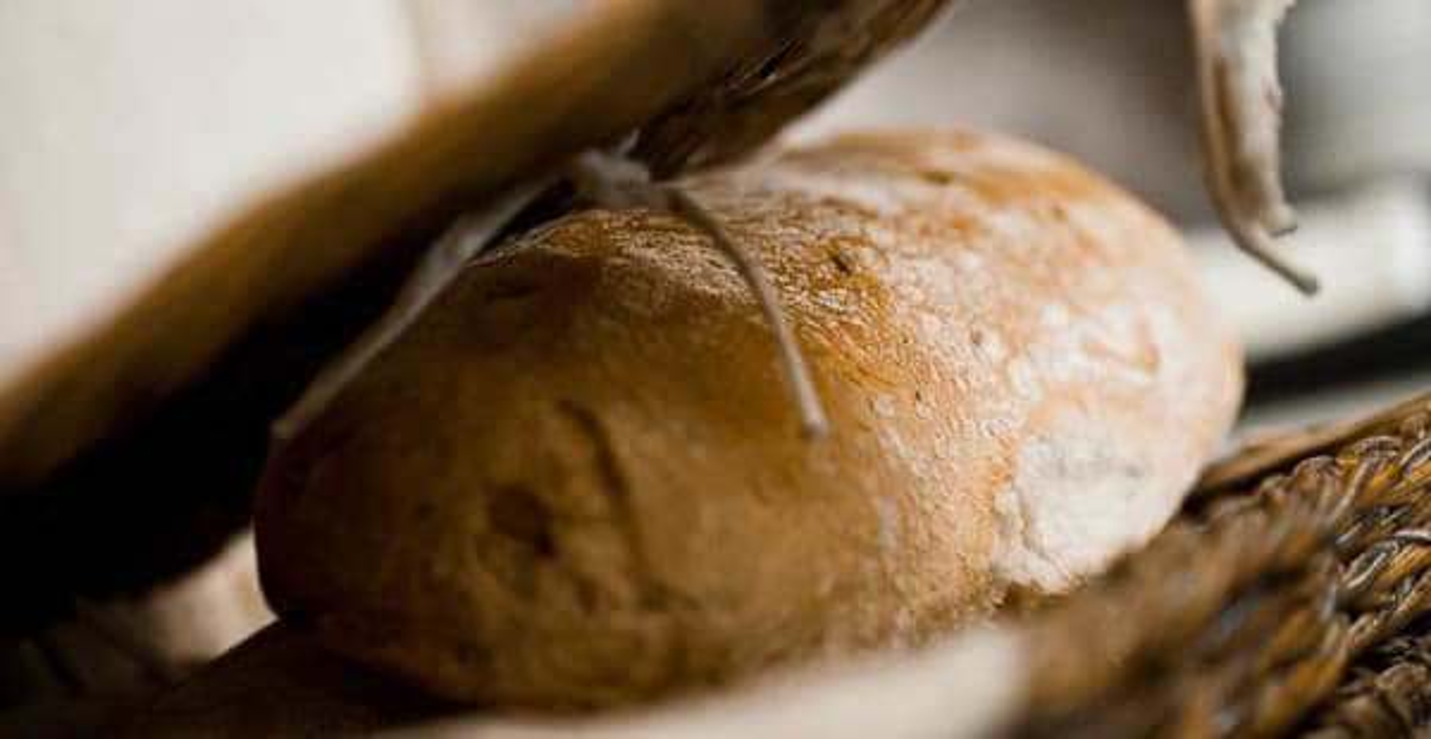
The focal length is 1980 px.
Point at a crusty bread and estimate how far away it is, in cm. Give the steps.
Location: (695, 461)
Edges: (265, 561), (1210, 311)
Size in pixels = √((1210 - 265)² + (561 - 311)²) = 978 px
Physical size ≈ 21.0 cm
Distance from the camera = focal length · physical size / size in pixels = 1980 · 21.0 / 978 = 42.5 cm
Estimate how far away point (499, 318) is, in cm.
42.9
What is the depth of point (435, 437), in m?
0.404
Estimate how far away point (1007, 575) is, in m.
0.469
